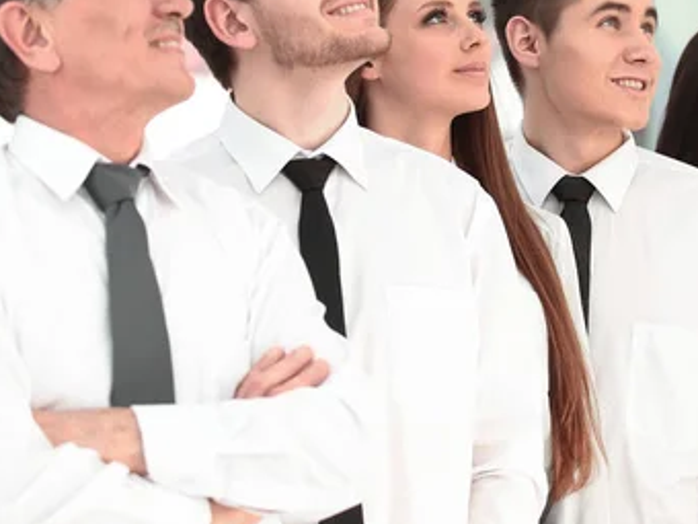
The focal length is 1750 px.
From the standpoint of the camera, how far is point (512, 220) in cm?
292

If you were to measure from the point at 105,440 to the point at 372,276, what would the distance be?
0.68 m

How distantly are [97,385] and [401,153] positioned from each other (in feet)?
2.62

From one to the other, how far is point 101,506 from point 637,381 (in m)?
1.29

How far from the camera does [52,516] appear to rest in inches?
77.3

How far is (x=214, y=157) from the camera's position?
269cm

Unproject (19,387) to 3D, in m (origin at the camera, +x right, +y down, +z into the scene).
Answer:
(-0.38, 0.14, 2.04)

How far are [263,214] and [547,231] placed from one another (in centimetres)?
79

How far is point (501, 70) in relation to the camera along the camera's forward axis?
5.55 metres

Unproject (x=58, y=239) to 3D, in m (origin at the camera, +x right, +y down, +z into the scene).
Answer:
(-0.36, -0.03, 2.18)

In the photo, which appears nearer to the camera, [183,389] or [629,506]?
[183,389]

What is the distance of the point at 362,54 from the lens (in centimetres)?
263

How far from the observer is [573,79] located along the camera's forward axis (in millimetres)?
3200

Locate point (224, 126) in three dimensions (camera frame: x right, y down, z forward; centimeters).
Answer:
(-19, -21, 271)

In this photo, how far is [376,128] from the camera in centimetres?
312

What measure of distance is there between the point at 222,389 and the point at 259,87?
665mm

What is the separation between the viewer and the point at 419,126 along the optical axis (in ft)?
9.99

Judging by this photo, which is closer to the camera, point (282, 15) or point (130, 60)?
point (130, 60)

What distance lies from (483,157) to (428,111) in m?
0.13

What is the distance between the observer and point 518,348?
267 centimetres
